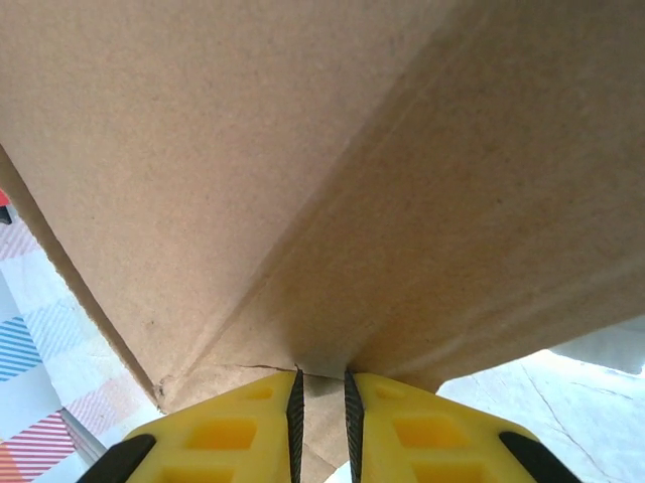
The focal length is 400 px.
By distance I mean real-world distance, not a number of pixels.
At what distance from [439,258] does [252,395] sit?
45 millimetres

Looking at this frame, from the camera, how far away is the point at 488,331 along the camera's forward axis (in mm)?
82

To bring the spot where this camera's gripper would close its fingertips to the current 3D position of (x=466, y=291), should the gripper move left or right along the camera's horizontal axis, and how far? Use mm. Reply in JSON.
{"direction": "right", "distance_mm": 28}

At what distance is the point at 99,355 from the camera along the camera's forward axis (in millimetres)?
354

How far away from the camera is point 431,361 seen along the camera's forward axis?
89 millimetres

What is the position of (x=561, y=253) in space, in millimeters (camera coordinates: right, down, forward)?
(43, 2, 70)

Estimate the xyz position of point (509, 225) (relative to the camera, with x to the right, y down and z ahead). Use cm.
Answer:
(3.4, -0.3, 7.1)

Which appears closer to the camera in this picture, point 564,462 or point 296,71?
point 296,71

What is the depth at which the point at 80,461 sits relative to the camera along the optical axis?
0.675 m

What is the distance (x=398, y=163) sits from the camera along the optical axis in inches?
2.89

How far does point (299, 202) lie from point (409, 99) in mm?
31

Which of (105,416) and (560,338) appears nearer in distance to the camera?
(560,338)

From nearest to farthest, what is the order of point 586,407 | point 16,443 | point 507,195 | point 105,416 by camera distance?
point 507,195 < point 586,407 < point 105,416 < point 16,443

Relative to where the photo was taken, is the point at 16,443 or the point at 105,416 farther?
the point at 16,443

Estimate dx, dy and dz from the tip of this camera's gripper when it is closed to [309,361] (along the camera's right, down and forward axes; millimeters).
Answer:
(-4, -5, 8)

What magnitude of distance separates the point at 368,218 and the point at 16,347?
0.713m

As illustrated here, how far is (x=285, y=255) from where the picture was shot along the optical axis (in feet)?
0.301

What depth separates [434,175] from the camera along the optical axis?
0.072m

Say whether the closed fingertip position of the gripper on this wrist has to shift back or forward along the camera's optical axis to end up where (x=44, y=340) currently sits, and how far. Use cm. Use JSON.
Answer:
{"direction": "forward", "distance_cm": 41.2}

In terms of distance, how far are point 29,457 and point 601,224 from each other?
0.822 meters

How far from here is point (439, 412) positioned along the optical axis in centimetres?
6.8

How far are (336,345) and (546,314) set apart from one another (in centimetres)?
4.6

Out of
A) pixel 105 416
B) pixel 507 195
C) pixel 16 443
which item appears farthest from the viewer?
pixel 16 443

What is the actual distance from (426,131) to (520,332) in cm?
4.6

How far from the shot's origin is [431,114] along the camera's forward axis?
68 mm

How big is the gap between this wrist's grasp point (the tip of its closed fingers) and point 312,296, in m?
0.023

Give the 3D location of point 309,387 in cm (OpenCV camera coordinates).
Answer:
(-0.2, 3.9, 10.5)
